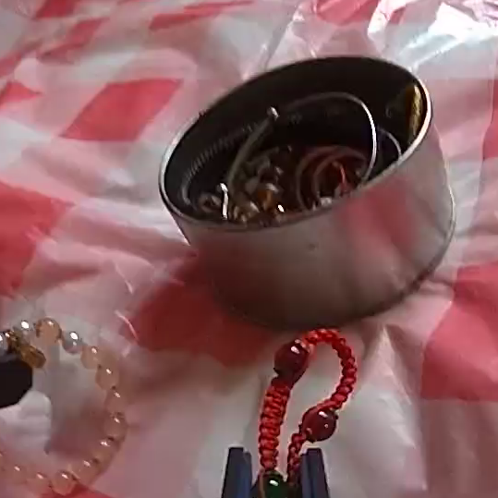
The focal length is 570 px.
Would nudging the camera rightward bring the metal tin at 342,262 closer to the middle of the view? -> Yes
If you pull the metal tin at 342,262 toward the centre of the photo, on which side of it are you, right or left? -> Left
